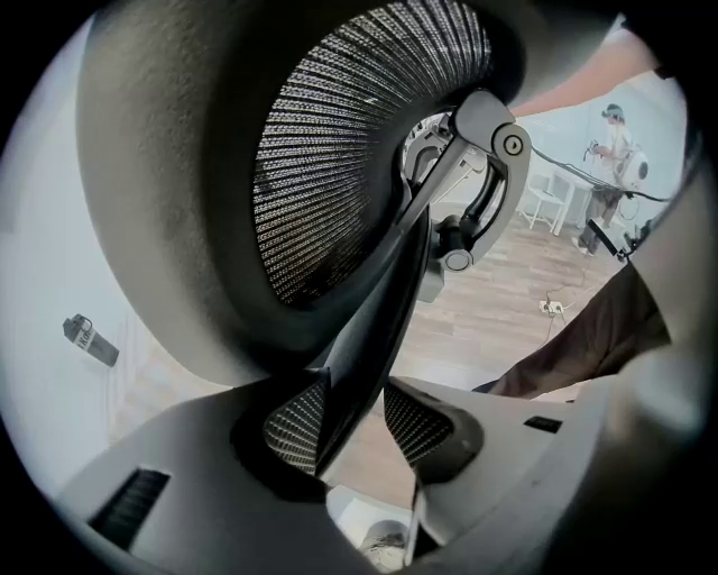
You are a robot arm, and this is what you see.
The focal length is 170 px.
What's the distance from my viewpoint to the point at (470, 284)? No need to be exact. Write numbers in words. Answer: One hundred twenty-four centimetres
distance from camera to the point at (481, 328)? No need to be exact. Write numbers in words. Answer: Ninety-nine centimetres
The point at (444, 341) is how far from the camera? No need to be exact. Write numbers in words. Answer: One hundred one centimetres
